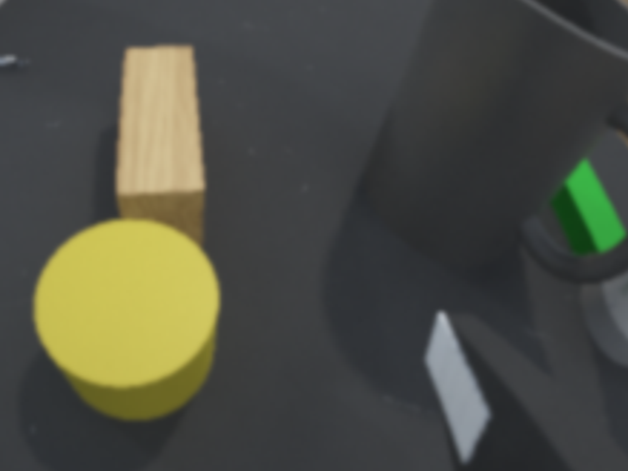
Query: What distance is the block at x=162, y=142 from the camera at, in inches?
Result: Somewhere near 5.8 inches.
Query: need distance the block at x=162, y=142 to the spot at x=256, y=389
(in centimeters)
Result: About 8.1 centimeters.
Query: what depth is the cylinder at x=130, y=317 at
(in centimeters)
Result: Estimated at 11.4 centimeters.
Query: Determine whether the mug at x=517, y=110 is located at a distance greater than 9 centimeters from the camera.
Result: Yep
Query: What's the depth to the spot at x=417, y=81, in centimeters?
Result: The depth is 15.3 centimeters.
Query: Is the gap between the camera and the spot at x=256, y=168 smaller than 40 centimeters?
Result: Yep
